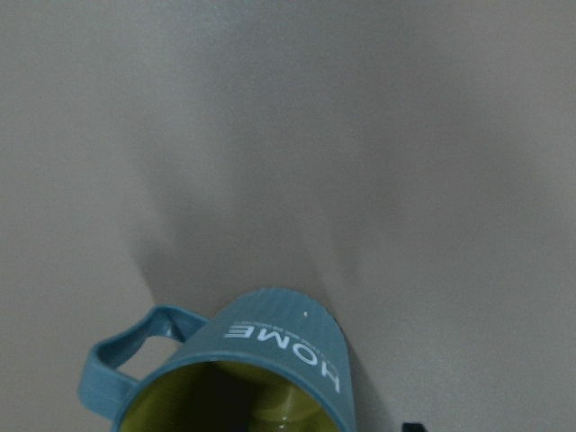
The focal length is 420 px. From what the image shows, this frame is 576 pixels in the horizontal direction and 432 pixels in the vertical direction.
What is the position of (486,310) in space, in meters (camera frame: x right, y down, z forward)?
(0.101, 0.049, 0.212)

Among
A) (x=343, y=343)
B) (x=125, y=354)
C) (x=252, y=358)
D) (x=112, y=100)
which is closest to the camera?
(x=252, y=358)

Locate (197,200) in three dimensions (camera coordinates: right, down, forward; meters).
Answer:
(-0.050, -0.008, 0.226)

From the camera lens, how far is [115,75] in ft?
0.74

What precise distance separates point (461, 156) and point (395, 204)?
1.58 inches

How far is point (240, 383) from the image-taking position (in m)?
0.23

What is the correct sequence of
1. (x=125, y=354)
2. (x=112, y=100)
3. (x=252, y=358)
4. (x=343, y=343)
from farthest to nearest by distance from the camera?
(x=112, y=100) > (x=343, y=343) > (x=125, y=354) > (x=252, y=358)

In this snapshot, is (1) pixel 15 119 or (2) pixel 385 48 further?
(1) pixel 15 119

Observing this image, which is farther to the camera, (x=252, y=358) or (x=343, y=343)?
(x=343, y=343)

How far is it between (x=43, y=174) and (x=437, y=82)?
0.22 metres

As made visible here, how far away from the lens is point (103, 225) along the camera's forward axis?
0.766 feet

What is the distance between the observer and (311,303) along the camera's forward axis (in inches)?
8.30

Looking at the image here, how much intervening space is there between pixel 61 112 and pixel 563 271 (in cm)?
27.8

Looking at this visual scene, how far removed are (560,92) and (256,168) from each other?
154mm

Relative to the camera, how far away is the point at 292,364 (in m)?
0.14

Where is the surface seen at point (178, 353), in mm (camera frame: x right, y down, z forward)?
(-38, 48, 143)

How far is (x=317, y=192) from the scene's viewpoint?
0.22 m

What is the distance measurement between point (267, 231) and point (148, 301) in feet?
0.26

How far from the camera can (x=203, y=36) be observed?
0.22m

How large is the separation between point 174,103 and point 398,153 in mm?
121

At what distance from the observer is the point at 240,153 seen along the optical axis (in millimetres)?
221

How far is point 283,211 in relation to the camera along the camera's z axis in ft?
0.72
